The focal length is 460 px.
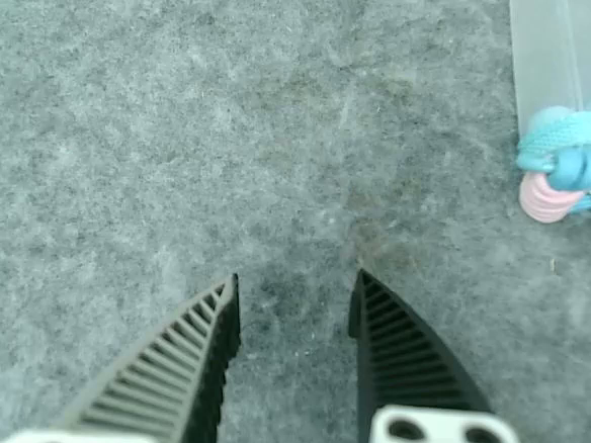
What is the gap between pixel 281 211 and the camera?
0.16 metres

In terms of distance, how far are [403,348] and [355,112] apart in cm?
9.4

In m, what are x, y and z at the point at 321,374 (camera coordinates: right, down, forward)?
(0.008, 0.048, 0.143)

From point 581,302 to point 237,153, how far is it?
122 mm

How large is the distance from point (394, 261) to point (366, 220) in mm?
16

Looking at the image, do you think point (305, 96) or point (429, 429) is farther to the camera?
point (305, 96)

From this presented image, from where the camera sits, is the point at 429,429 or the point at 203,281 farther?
the point at 203,281

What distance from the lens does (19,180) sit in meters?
0.16

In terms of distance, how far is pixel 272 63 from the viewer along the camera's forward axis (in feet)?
0.55

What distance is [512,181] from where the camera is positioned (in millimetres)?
154

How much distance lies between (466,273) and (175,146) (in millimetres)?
108

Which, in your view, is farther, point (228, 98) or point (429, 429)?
point (228, 98)

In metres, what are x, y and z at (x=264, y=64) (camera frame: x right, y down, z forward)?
(-0.011, -0.058, 0.169)

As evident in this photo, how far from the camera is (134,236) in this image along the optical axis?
0.16 m

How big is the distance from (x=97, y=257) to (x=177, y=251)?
0.091 ft

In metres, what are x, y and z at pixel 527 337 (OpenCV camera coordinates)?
(0.072, 0.036, 0.142)

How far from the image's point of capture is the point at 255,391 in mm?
143

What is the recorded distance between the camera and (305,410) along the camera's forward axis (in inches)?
5.54

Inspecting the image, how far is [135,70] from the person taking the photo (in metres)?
0.17

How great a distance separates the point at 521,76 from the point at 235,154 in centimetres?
10.3

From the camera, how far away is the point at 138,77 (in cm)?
17.1
